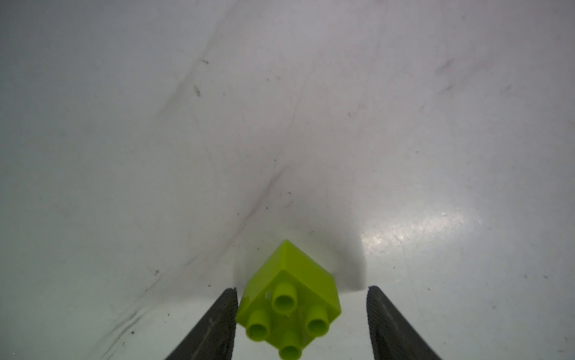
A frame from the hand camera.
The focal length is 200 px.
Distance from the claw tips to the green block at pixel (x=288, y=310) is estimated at 2.7 centimeters.
